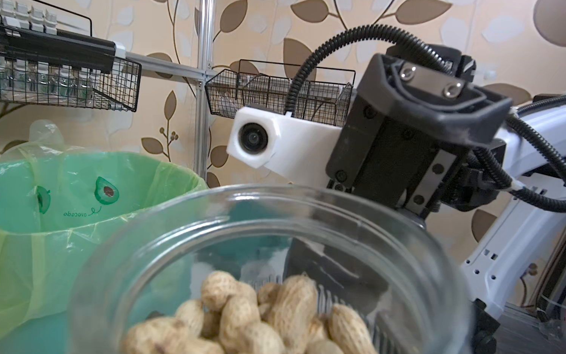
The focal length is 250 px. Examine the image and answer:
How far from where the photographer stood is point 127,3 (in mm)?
584

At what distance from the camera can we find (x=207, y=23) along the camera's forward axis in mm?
808

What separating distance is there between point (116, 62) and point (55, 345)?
0.396m

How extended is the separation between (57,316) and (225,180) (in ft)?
2.389

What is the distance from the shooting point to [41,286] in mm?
178

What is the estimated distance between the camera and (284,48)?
74.5 centimetres

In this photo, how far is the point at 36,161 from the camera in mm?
305

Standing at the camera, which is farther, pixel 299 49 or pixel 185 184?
pixel 299 49

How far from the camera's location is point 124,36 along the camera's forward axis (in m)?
0.592

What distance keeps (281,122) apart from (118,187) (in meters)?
0.347

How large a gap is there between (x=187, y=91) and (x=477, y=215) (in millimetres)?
887

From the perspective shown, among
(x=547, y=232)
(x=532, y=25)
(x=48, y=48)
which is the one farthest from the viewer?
(x=532, y=25)

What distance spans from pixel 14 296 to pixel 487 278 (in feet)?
1.748

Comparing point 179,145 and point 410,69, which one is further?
point 179,145

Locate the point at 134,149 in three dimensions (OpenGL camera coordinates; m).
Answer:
(-0.414, 0.071, -0.682)

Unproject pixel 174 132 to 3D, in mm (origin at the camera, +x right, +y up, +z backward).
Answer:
(-354, 135, -800)

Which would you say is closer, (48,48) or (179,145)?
(48,48)

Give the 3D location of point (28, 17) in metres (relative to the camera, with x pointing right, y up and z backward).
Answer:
(-0.333, 0.194, -0.313)

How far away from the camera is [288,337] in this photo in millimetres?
69

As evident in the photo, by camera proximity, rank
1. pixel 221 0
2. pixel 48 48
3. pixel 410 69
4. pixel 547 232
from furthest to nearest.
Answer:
pixel 221 0
pixel 547 232
pixel 48 48
pixel 410 69

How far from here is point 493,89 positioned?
1.911 ft

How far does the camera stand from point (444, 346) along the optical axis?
0.062 metres

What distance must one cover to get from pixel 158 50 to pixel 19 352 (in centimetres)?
68.3
